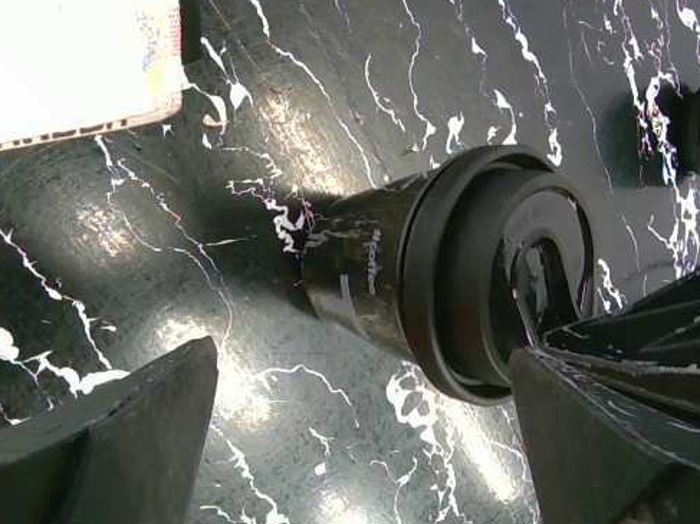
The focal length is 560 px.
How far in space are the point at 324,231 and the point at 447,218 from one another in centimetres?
7.4

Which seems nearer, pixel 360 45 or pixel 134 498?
pixel 134 498

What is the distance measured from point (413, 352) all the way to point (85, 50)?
14.0cm

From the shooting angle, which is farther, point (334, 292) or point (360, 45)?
point (360, 45)

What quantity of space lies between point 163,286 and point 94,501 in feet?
0.48

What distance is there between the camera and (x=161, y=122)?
21.9 centimetres

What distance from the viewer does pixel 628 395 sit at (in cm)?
13.9

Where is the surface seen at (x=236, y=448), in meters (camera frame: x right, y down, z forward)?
(-0.050, 0.082, 0.245)

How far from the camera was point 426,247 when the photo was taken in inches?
6.74

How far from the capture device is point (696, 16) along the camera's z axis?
45.2 cm

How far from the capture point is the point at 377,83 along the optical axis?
0.28m

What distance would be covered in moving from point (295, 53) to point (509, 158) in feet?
0.37

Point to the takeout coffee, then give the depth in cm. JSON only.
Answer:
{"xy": [372, 273], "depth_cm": 19.1}

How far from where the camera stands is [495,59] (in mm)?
320

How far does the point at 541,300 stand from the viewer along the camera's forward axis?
7.31 inches

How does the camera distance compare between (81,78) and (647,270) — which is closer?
(81,78)

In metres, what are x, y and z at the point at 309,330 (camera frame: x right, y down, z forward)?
(-0.019, 0.032, 0.263)

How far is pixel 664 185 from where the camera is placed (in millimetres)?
444
